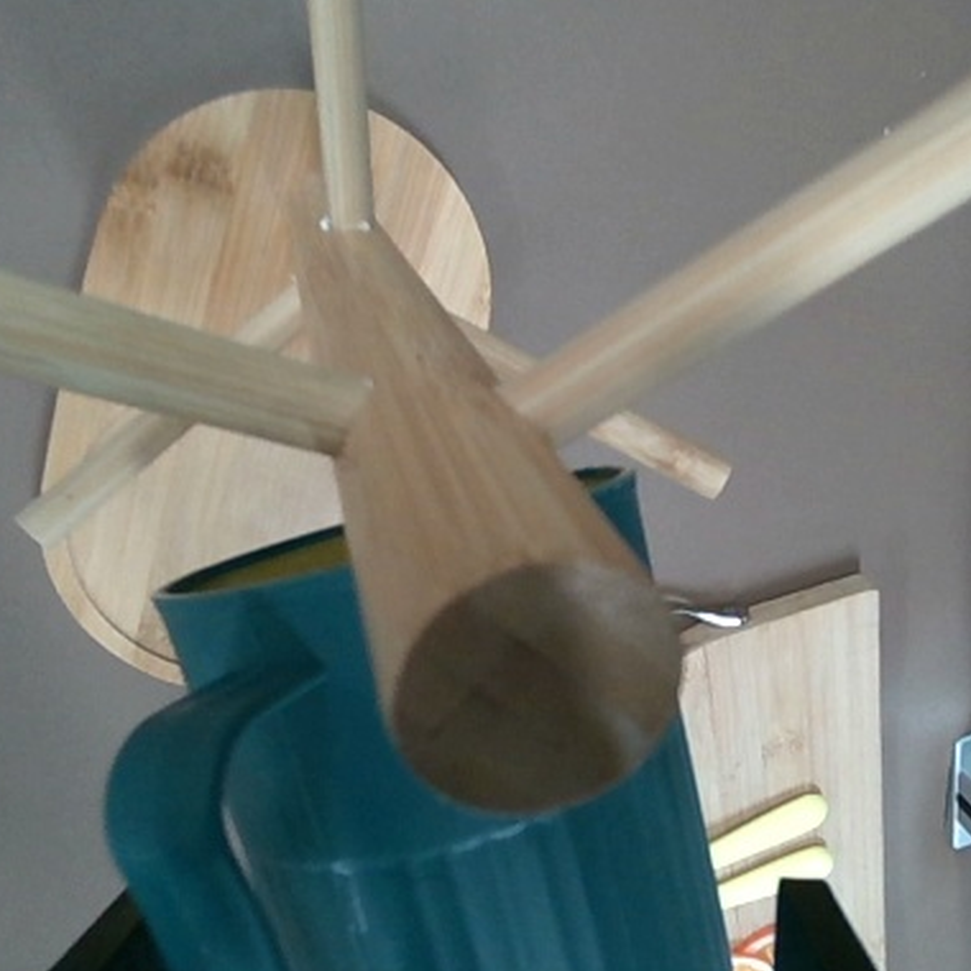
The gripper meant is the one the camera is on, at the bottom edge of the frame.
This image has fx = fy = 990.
The left-right offset of the cup at <486, 933> with respect to the end effector is 3 mm right.
To line the gripper up with the cup at <486, 933> in its own frame, it must move 20 mm up.
